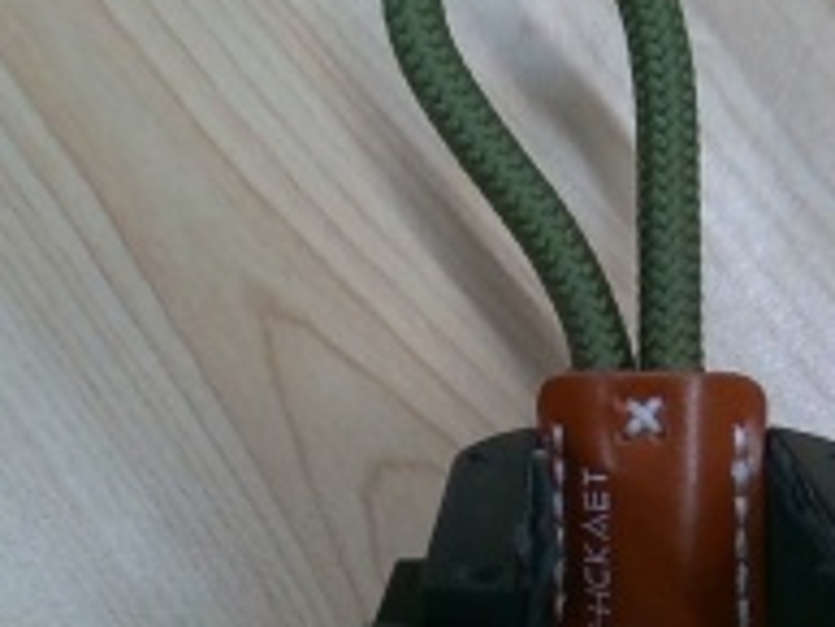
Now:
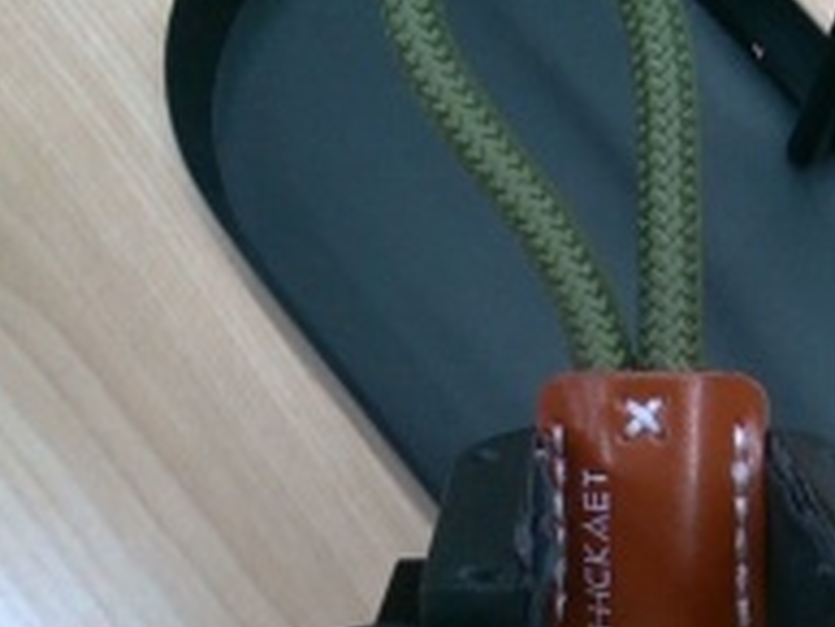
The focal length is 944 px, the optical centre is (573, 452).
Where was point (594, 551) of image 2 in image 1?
moved
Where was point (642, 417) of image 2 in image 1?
moved
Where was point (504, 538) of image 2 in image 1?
on the gripper
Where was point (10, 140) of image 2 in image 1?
out of view
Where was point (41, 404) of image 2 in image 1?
out of view
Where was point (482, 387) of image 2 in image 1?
out of view
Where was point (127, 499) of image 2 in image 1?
out of view
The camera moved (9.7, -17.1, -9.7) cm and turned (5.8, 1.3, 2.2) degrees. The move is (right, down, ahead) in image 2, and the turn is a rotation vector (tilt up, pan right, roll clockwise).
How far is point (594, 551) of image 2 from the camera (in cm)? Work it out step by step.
Same point in image 1: it moved, so can't triangulate
Estimated depth: about 9.2 cm
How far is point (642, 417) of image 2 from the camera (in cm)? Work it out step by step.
Same point in image 1: it moved, so can't triangulate
Estimated depth: about 9.1 cm
